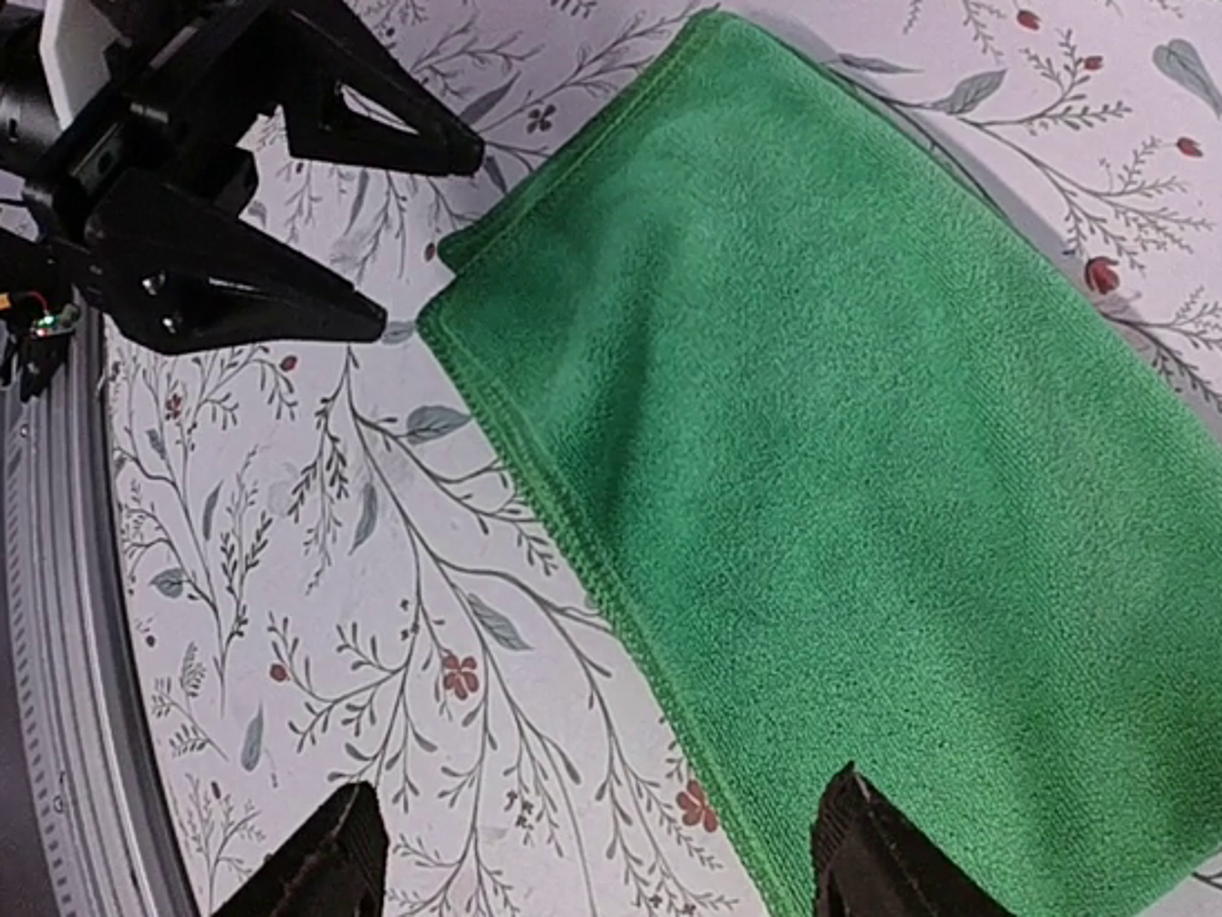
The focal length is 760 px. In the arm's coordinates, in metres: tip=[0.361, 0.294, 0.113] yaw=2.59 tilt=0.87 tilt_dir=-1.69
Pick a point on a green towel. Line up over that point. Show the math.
Green towel: pixel (890, 518)
Going straight down, the gripper lands at: (763, 750)
Gap right in the image ≈ 0.034 m
Gap up in the image ≈ 0.053 m
Image right, in the arm's axes = (cos(yaw), sin(yaw)) = (cos(2.59), sin(2.59)) = (-0.852, 0.524)
Image up, in the arm's axes = (-sin(yaw), cos(yaw)) = (-0.524, -0.852)
Move = gap right × image right + gap up × image up = 0.034 × (-0.852, 0.524) + 0.053 × (-0.524, -0.852) = (-0.057, -0.027) m
Goal = tip + move = (0.361, 0.294) + (-0.057, -0.027) = (0.304, 0.267) m
Length of the move = √((-0.057)² + (-0.027)²) = 0.063 m
Already lined up (within 0.02 m)? 0.063 ≥ 0.02, so no
